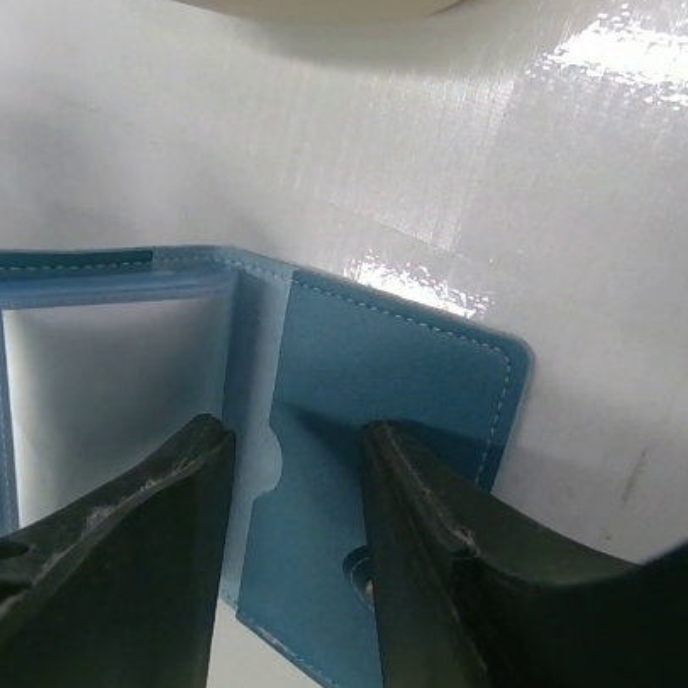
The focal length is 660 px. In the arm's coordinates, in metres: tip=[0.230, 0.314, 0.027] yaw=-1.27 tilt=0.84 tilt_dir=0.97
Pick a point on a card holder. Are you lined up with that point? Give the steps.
Card holder: pixel (329, 355)
Going straight down, the gripper lands at: (335, 421)
Error right in the picture ≈ -0.003 m
Error up in the picture ≈ 0.015 m
Picture right, in the arm's axes = (cos(yaw), sin(yaw)) = (cos(-1.27), sin(-1.27)) = (0.296, -0.955)
Picture up, in the arm's axes = (-sin(yaw), cos(yaw)) = (0.955, 0.296)
Move = error right × picture right + error up × picture up = -0.003 × (0.296, -0.955) + 0.015 × (0.955, 0.296) = (0.013, 0.007) m
New position = tip + move = (0.230, 0.314) + (0.013, 0.007) = (0.243, 0.321) m
Distance to move = √(0.013² + 0.007²) = 0.015 m
Lined up (within 0.02 m)? 0.015 < 0.02, so yes
